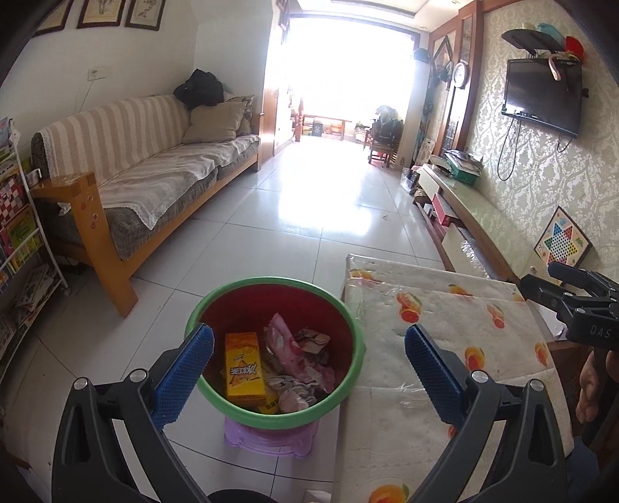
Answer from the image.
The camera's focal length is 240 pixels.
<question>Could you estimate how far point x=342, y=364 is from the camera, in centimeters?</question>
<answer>about 34.9 centimeters</answer>
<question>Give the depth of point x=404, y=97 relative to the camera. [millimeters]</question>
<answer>about 2517 millimeters</answer>
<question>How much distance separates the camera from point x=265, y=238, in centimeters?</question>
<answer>about 131.3 centimeters</answer>
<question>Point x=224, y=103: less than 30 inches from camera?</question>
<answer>no</answer>
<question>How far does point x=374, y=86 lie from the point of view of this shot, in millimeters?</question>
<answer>about 3127 millimeters</answer>
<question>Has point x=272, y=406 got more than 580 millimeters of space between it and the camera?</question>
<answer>no</answer>
